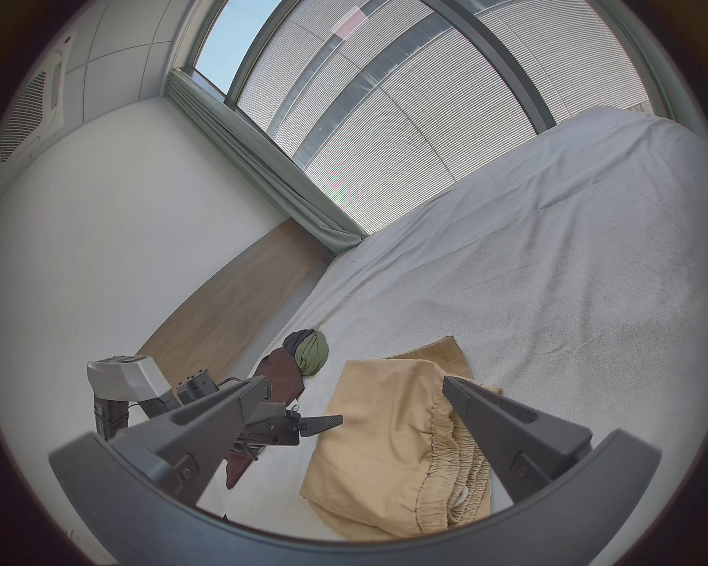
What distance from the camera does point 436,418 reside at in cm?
15.9

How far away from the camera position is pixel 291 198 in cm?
121.0

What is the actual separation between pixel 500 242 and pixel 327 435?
1.519ft

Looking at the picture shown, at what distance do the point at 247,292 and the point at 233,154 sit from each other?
105.3cm

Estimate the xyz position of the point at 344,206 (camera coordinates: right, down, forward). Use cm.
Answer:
(-5.4, -53.6, 127.4)

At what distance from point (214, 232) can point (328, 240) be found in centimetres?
75.4

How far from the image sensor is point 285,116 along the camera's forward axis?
1.03m

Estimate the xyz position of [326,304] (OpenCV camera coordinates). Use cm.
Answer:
(-10.6, 8.3, 77.7)

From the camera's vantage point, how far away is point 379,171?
1068 millimetres

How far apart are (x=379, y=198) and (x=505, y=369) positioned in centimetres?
119.4

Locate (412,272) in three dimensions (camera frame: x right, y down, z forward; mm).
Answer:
(160, -31, 497)

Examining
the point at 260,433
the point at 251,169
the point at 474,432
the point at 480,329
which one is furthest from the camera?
the point at 251,169

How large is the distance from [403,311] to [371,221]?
1.01 metres

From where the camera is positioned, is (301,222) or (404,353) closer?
(404,353)

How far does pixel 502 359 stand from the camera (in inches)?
7.12

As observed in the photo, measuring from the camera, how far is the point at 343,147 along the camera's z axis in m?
1.05

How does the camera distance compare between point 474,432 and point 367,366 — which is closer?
point 474,432

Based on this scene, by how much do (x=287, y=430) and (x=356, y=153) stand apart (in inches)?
51.59

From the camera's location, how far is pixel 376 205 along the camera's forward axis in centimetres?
120.6

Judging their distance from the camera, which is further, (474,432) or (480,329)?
(480,329)

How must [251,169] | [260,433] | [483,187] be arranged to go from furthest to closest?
1. [251,169]
2. [483,187]
3. [260,433]

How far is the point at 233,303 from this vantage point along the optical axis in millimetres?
925

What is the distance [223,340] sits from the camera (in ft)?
2.70
